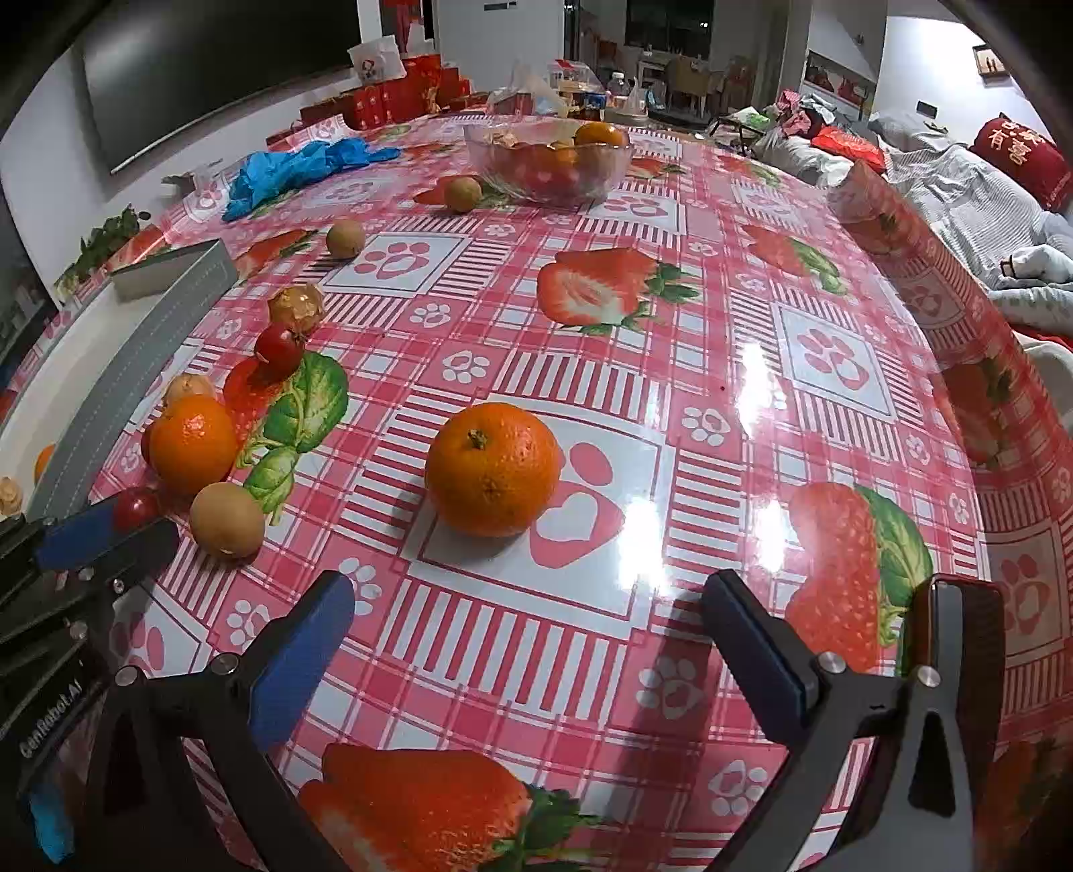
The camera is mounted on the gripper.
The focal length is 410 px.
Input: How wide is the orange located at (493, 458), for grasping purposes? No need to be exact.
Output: 0.03 m.
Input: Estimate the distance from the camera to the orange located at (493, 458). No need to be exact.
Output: 0.10 m.
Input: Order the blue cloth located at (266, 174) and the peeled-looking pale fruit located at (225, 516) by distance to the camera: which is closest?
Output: The peeled-looking pale fruit.
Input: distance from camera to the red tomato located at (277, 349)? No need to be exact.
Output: 0.15 m.
